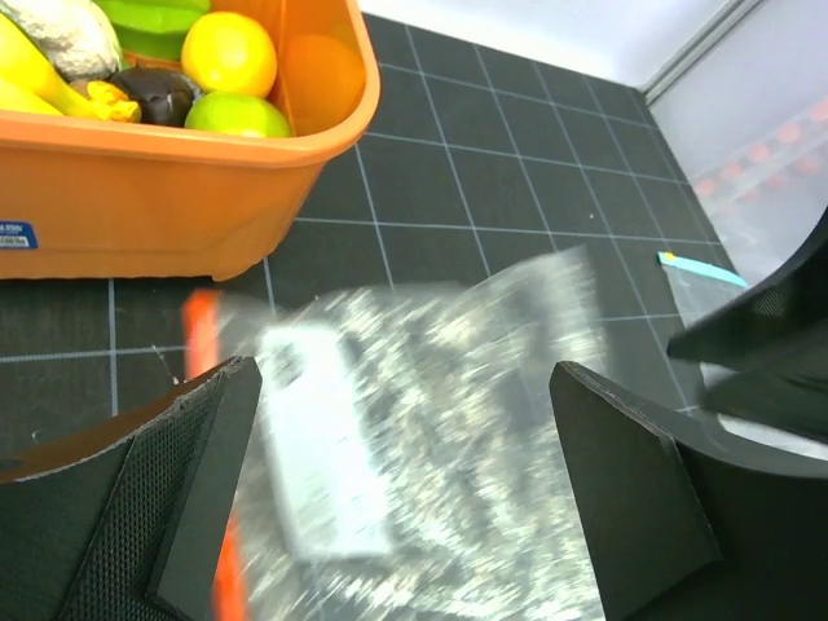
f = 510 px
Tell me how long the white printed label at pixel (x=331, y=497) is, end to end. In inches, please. 6.3 inches
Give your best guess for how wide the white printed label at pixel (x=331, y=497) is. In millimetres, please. 65 millimetres
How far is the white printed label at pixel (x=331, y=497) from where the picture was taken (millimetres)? 318 millimetres
